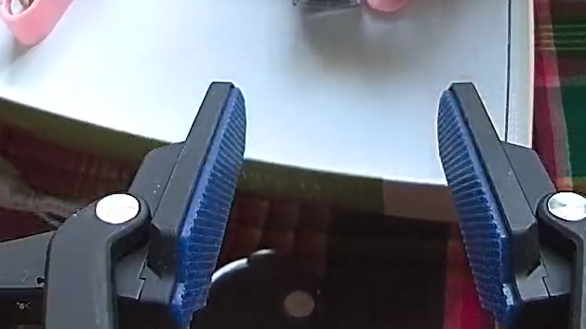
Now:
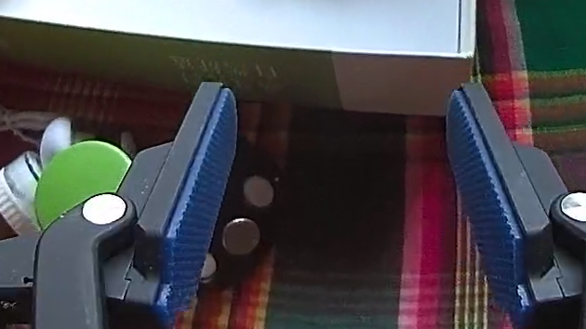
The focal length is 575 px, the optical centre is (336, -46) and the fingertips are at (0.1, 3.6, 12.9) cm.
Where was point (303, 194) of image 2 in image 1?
[341, 296]
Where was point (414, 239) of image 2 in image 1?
out of view
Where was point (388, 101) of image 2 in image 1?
[433, 213]
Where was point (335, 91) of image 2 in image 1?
[379, 203]
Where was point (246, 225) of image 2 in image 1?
out of view
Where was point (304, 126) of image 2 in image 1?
[344, 230]
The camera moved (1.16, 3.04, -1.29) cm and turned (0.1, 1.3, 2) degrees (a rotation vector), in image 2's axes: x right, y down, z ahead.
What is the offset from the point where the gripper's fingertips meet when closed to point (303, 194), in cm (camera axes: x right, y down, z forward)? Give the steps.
Same point in image 1: (341, 296)
Lens distortion: too large to triangulate
Estimated depth ≈ 15.9 cm
Right of the camera ≈ -1.0 cm
Down from the camera ≈ 7.1 cm
Offset = (right, down, depth) - fingertips = (-1.0, 7.1, 15.9) - (0.1, 3.6, 12.9) = (-1.1, 3.5, 3.0) cm
If I closed now, would that point be between the fingertips? no
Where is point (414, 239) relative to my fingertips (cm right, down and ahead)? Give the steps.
Same point in image 1: out of view, so can't triangulate
Estimated depth ≈ 14.6 cm
Right of the camera ≈ 2.2 cm
Down from the camera ≈ 8.0 cm
Offset = (right, down, depth) - fingertips = (2.2, 8.0, 14.6) - (0.1, 3.6, 12.9) = (2.1, 4.4, 1.7) cm
If I closed now, would that point be between the fingertips? no
